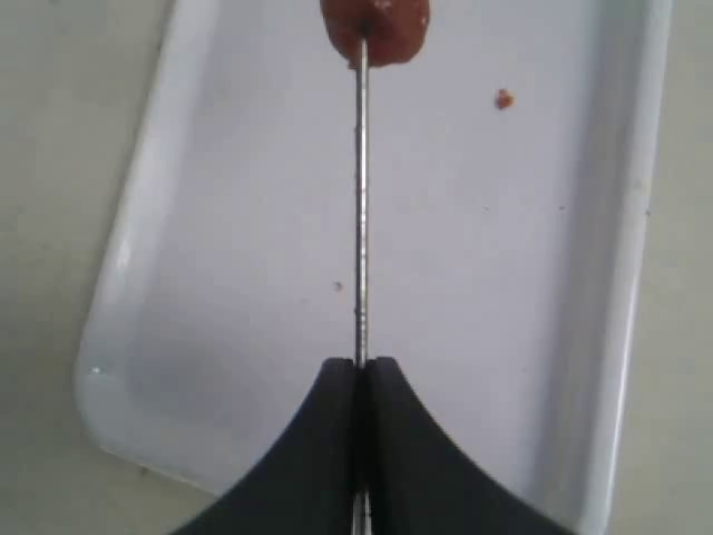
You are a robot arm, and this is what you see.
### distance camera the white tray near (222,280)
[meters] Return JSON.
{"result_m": 0.211}

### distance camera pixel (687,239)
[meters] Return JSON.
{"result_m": 0.155}

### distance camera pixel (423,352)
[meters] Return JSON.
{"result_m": 0.177}

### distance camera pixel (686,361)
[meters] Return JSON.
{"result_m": 0.150}

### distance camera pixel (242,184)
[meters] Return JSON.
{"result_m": 0.217}

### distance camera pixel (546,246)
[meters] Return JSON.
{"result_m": 0.168}

